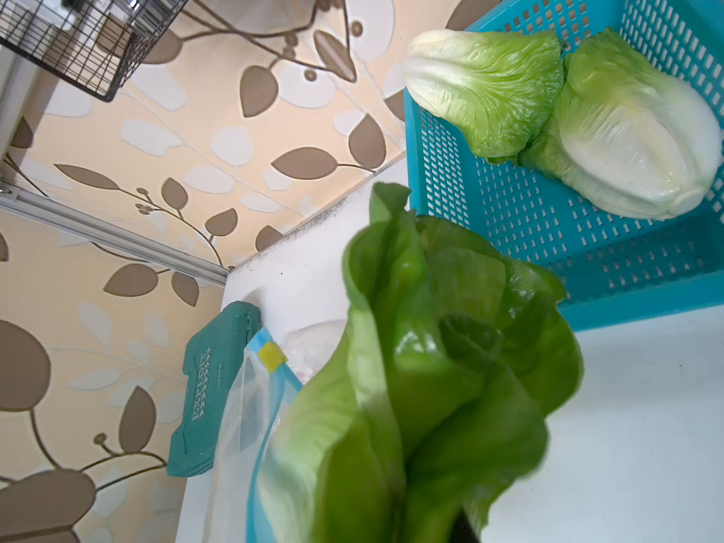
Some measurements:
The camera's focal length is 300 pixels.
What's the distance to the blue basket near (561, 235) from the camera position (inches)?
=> I'd say 12.0 in.
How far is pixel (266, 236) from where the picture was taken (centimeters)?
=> Around 74.6 cm.
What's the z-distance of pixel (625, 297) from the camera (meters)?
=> The camera is 0.178 m from pixel (625, 297).
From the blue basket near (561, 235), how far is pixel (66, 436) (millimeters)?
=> ~829 mm
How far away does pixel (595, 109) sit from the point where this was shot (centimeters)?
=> Pixel (595, 109) sits about 23.9 cm away.
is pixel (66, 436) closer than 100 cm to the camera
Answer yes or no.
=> yes
